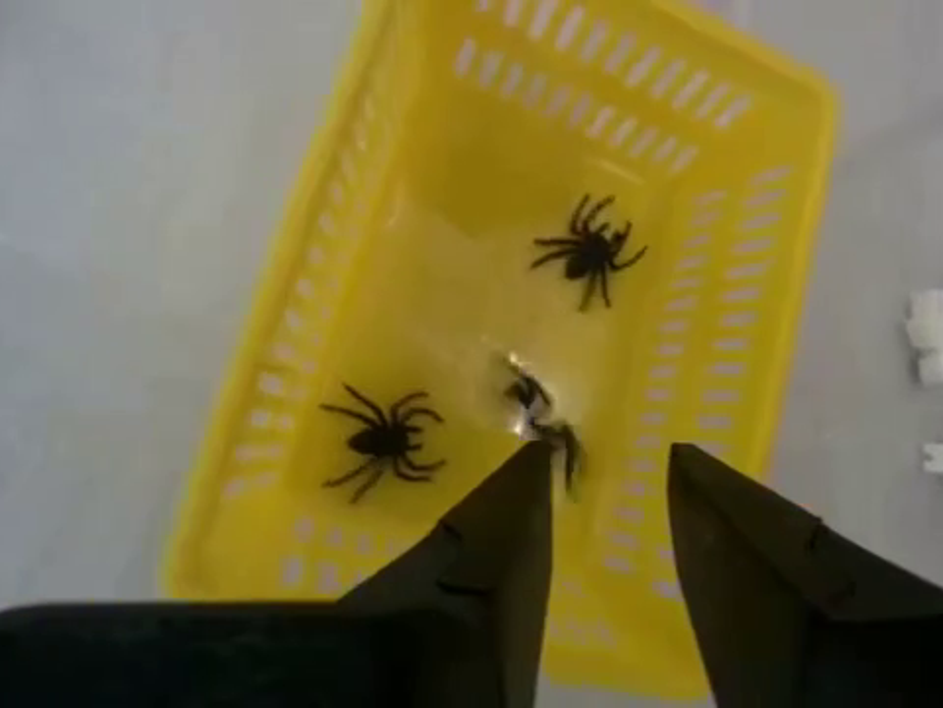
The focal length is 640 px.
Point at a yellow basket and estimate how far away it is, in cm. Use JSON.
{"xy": [521, 105], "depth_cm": 18.5}
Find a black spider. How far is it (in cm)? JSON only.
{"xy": [382, 441], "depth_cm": 16.7}
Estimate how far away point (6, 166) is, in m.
0.150
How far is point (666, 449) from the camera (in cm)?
17.1
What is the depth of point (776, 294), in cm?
15.4
